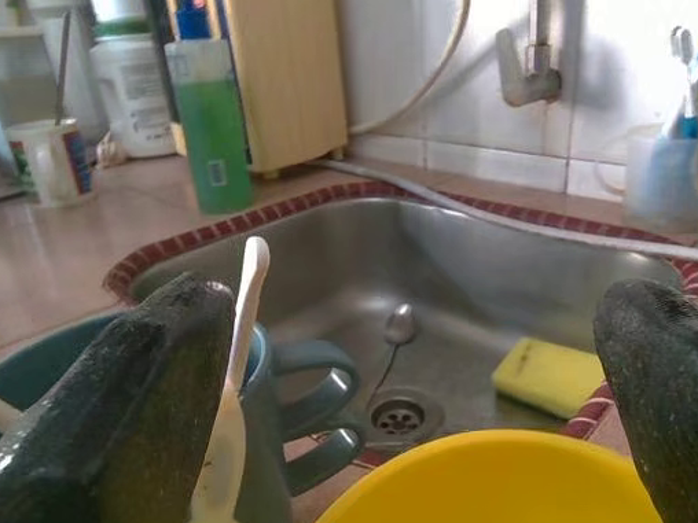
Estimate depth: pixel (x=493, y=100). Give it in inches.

Looks like 23.8 in.

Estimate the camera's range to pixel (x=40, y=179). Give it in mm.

It's 667 mm away.

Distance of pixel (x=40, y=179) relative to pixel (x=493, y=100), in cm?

Around 53.3 cm.

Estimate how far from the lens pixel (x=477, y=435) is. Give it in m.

Maybe 0.131 m.

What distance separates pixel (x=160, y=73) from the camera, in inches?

33.5 in from the camera.

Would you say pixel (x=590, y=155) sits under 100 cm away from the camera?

yes

